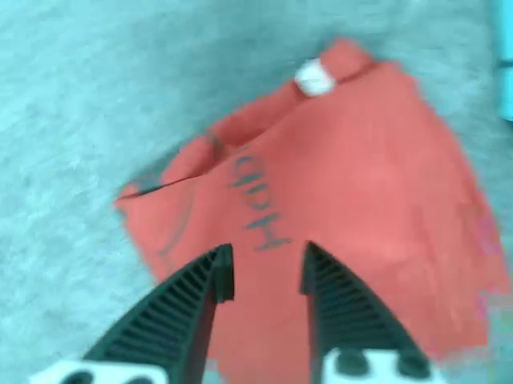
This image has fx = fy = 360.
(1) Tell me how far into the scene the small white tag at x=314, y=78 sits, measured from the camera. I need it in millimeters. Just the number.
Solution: 163
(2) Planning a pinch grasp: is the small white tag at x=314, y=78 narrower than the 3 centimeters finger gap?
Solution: Yes.
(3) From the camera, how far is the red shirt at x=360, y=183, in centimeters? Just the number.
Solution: 18
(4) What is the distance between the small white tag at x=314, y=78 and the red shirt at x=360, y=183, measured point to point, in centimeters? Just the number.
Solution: 5
